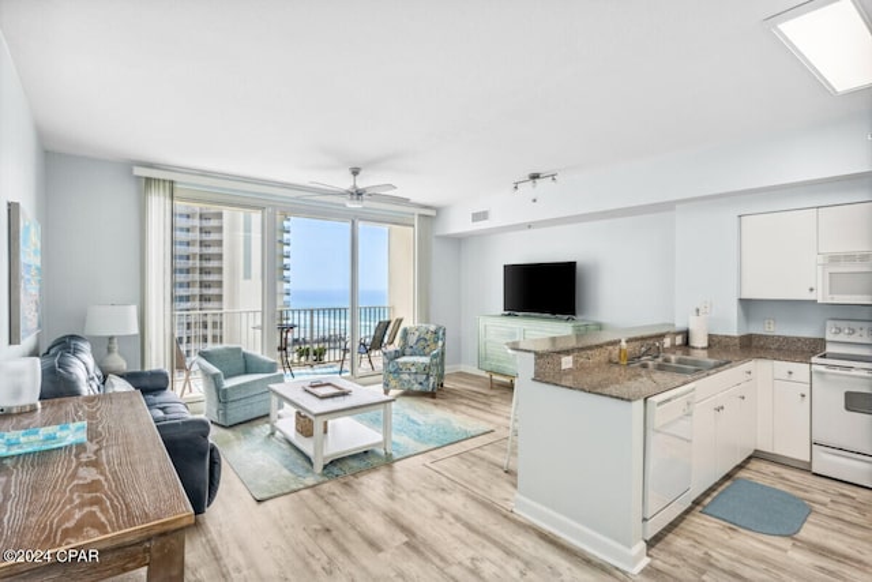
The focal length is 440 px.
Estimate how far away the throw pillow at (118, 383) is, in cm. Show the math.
Edge pixels: (103, 390), (135, 387)
Real size ~ 23.0 cm
Size in pixels = sqrt((135 - 103)**2 + (390 - 387)**2) = 32 px
Distance = focal length * real size / size in pixels = 440 * 23.0 / 32 = 316.2 cm
